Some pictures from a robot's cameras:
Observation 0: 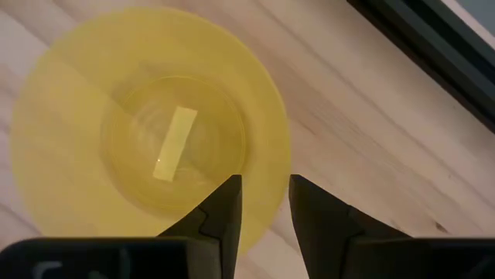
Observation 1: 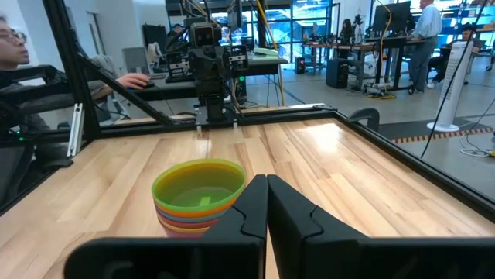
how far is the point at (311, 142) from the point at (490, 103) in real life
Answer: Roughly 158.1 in in a straight line.
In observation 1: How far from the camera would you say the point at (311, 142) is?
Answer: About 24.1 in from the camera.
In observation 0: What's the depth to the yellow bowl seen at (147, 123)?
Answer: It's roughly 6.0 in from the lens.
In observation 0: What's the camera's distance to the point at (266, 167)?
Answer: Its depth is about 6.3 in.
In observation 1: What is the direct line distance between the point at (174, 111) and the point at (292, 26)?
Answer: I get 170.5 in.
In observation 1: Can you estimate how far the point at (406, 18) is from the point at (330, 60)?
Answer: They're about 52.3 in apart.
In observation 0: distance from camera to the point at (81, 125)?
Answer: It's 6.0 in away.
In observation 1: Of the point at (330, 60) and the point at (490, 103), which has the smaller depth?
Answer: The point at (490, 103), it seems.
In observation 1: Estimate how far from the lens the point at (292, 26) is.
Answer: I'd estimate 185.9 in.
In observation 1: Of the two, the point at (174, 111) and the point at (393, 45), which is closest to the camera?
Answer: The point at (174, 111) is closer.
